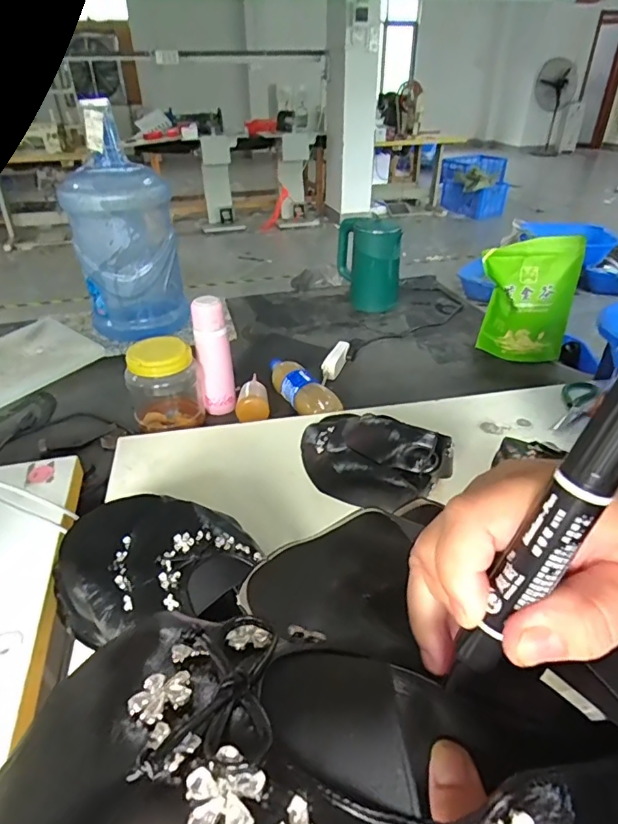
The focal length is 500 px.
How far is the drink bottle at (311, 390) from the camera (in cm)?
102.6
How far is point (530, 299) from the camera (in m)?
1.114
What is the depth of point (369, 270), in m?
1.373
